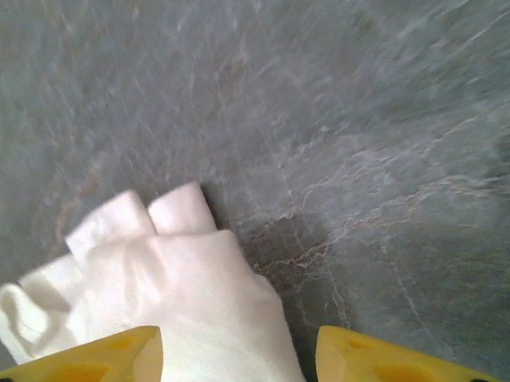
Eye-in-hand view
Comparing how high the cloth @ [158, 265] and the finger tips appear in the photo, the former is higher.
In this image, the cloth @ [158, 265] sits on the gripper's left.
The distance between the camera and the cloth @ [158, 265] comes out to 14.7cm.
